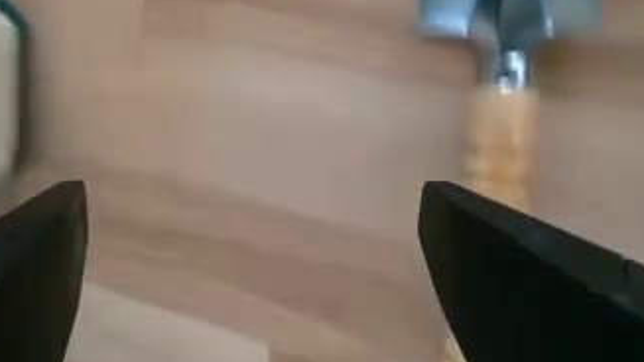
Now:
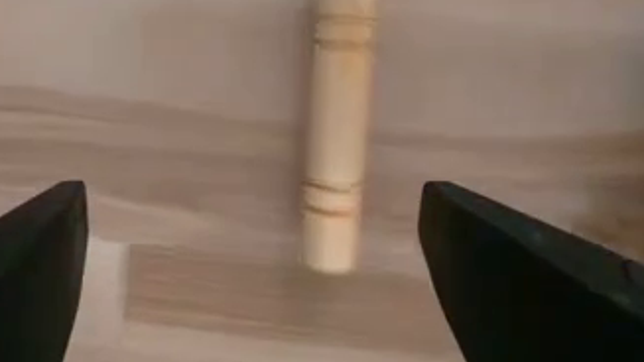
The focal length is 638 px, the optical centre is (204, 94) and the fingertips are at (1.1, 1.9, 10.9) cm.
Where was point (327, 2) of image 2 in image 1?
[478, 130]
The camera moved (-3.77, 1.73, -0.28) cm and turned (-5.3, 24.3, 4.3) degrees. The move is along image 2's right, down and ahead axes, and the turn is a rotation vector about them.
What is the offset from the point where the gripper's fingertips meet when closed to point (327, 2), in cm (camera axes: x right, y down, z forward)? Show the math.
In image 1: (478, 130)
Lens distortion: small
Corrected for the turn = (478, 130) rotated by (5.3, -24.3, -4.3) degrees = (192, 60)
Shift in x = 192 - 327 = -135 px
Pixels from centre = 192 - 204 = -12 px
Depth = (focal length · move right - pixels from centre · move ahead) / shift = (638 · (-3.77) - (-12) · (-0.28)) / (-135) = (-2405.26 - 3.36) / (-135) = -2408.62 / (-135) = 17.8 cm
Right of the camera = (x - centre x) · depth / focal length = (327 - 204) · 17.8 / 638 = 3.4 cm
Down from the camera = (y - centre y) · depth / focal length = (2 - 94) · 17.8 / 638 = -2.6 cm
From the fingertips = (right, down, depth) - fingertips = (3.4, -2.6, 17.8) - (1.1, 1.9, 10.9) = (2.3, -4.5, 6.9) cm
Between the fingers? no
